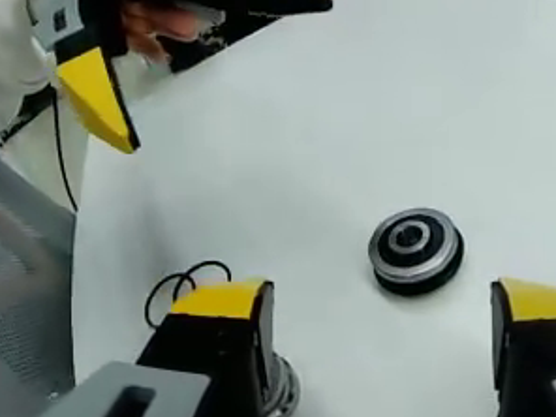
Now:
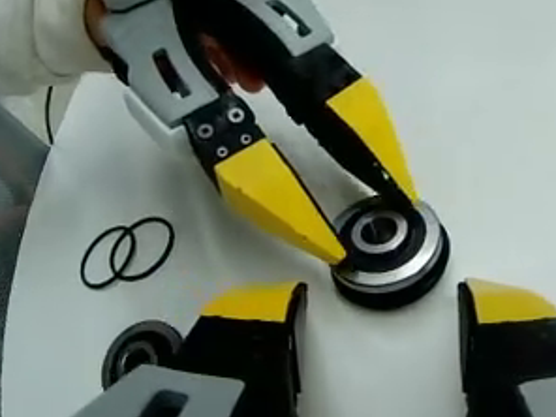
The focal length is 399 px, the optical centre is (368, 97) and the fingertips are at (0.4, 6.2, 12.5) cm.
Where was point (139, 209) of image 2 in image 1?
[190, 256]
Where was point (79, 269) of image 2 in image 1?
[144, 314]
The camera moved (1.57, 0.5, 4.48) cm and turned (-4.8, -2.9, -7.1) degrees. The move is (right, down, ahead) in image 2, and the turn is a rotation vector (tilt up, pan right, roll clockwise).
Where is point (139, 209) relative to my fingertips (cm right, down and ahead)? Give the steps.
Match in image 1: (190, 256)
Lens distortion: too large to triangulate
Estimated depth ≈ 20.2 cm
Right of the camera ≈ -13.6 cm
Down from the camera ≈ 6.7 cm
From the fingertips = (right, down, depth) - fingertips = (-13.6, 6.7, 20.2) - (0.4, 6.2, 12.5) = (-14.0, 0.5, 7.7) cm
Would the fingertips close on that exact spot? no
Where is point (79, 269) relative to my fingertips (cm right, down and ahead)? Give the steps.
Match in image 1: (144, 314)
Lens distortion: too large to triangulate
Estimated depth ≈ 16.4 cm
Right of the camera ≈ -16.2 cm
Down from the camera ≈ 9.7 cm
From the fingertips = (right, down, depth) - fingertips = (-16.2, 9.7, 16.4) - (0.4, 6.2, 12.5) = (-16.6, 3.5, 3.9) cm
Would the fingertips close on that exact spot? no
